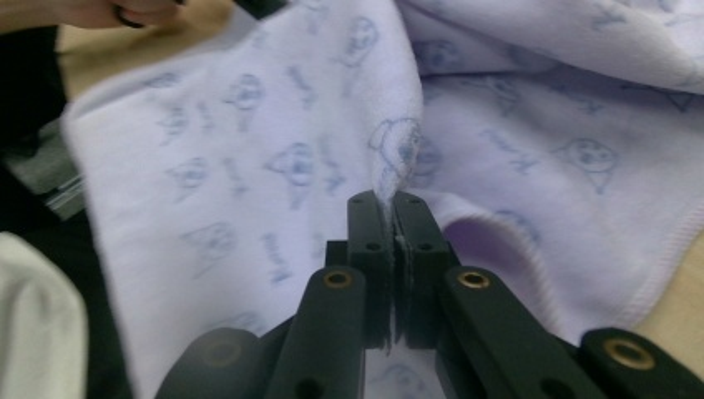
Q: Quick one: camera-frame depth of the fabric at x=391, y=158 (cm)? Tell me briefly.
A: Roughly 12.7 centimeters.
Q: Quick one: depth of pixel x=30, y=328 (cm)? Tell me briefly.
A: Roughly 24.2 centimeters.
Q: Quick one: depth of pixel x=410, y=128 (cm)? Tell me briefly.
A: Roughly 13.1 centimeters.
